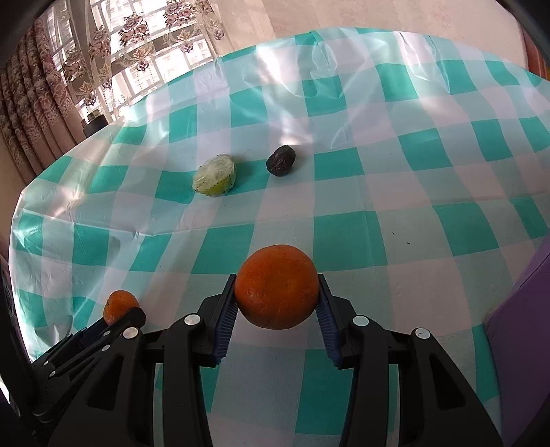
Trimming the picture strip by strip from its top, does the dark wrinkled fruit at pixel (279, 163) survive longer than the orange fruit at pixel (277, 281)?
A. yes B. no
B.
For the orange fruit at pixel (277, 281) and the yellow-green fruit at pixel (215, 177) to be equally far from the camera by moving only the yellow-green fruit at pixel (215, 177), should the yellow-green fruit at pixel (215, 177) go away from the camera or toward the camera?
A. away from the camera B. toward the camera
B.
